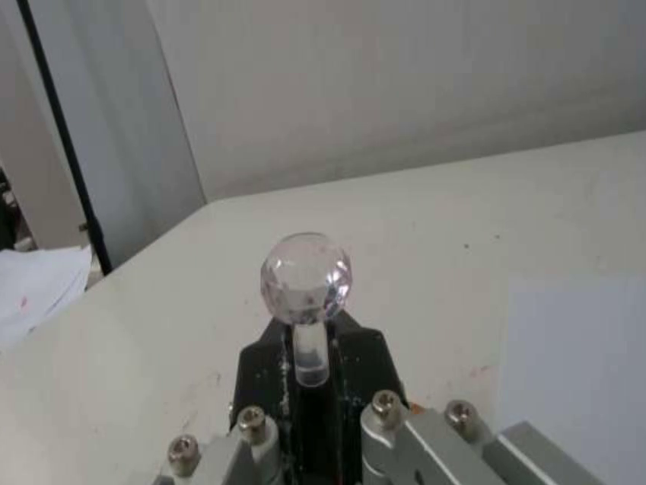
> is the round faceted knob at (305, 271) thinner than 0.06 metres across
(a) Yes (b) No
a
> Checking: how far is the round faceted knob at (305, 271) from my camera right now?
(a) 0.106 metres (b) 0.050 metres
a
